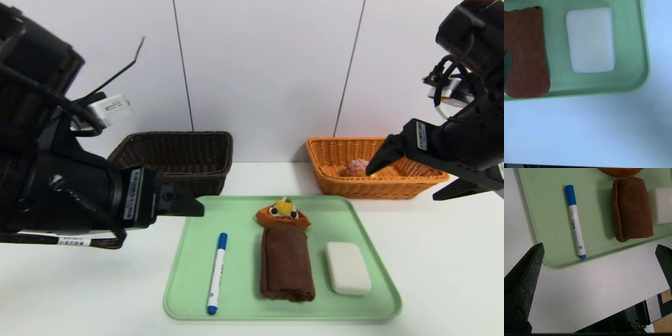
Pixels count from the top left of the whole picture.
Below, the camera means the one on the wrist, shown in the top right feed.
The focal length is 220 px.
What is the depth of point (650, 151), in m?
0.342
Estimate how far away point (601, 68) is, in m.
0.294
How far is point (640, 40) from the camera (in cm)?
29.6
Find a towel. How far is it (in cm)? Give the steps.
Position in the image: (516, 49)
Endpoints: (511, 11), (521, 98)
Size in the image = sqrt((521 - 511)^2 + (98 - 11)^2) = 88 px
Real size: about 11.8 cm
Depth = focal length * real size / size in the image = 220 * 11.8 / 88 = 29.5 cm
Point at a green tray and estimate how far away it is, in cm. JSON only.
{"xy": [633, 46], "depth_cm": 30.1}
